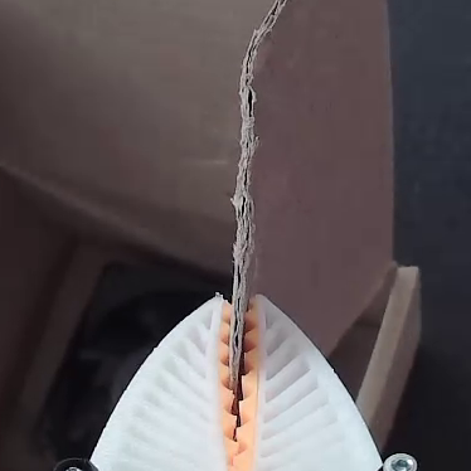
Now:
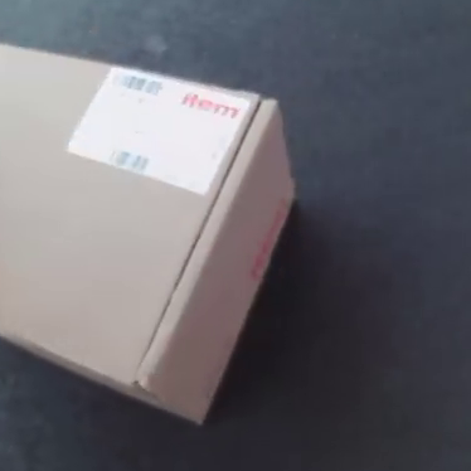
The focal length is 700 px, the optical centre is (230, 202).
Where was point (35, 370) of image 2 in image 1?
out of view
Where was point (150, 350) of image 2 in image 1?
out of view
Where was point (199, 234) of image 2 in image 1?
hidden
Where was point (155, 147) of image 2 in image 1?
hidden
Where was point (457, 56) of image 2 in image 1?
out of view
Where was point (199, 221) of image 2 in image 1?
hidden
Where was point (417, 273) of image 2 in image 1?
out of view
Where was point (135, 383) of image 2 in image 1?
out of view
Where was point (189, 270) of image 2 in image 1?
out of view
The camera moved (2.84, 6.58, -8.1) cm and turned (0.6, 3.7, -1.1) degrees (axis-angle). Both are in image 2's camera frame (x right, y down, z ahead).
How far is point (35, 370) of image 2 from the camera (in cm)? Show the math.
In image 1: out of view, so can't triangulate
Estimated depth: about 34.4 cm
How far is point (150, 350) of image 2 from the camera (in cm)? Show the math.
In image 1: out of view, so can't triangulate
Estimated depth: about 24.7 cm
